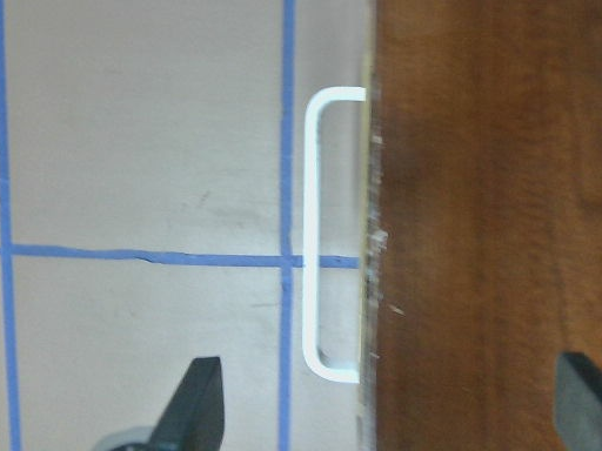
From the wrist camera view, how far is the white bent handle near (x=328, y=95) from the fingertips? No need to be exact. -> 32 cm.
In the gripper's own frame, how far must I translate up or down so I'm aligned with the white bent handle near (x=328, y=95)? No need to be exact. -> Up 9 cm.
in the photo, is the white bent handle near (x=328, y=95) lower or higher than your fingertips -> Higher.
